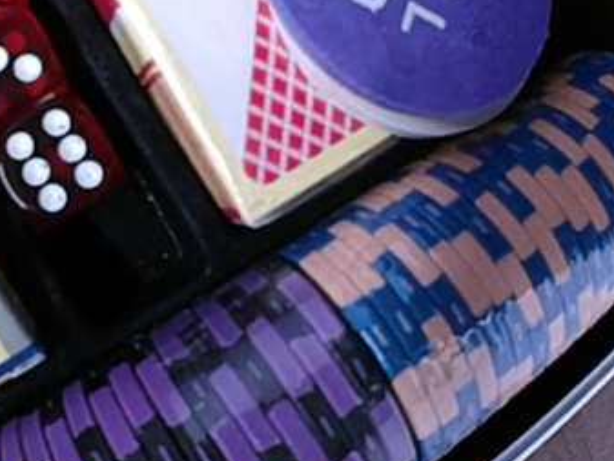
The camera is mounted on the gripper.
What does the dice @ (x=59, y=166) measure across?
1.5 cm
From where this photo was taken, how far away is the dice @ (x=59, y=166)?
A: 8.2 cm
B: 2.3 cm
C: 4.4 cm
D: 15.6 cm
A
